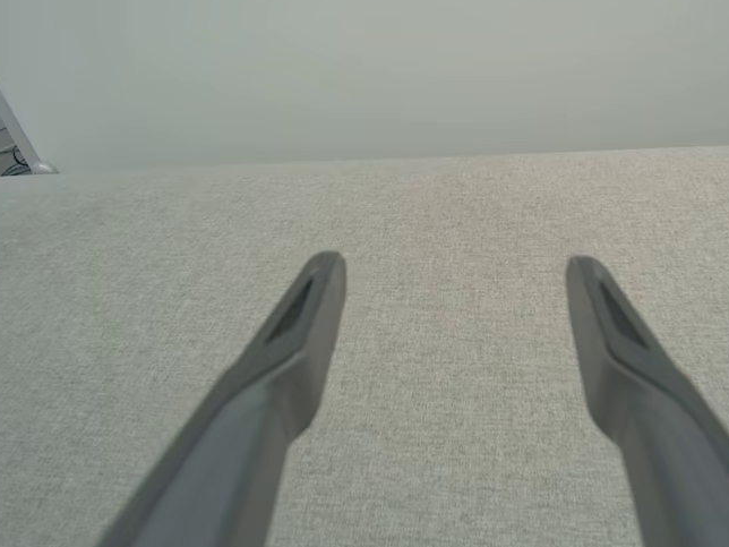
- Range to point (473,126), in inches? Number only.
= 26
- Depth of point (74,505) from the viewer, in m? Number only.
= 0.26
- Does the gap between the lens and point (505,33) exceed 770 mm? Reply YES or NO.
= NO
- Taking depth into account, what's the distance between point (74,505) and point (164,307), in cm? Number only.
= 12
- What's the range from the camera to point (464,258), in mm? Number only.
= 337
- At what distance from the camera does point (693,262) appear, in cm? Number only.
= 30
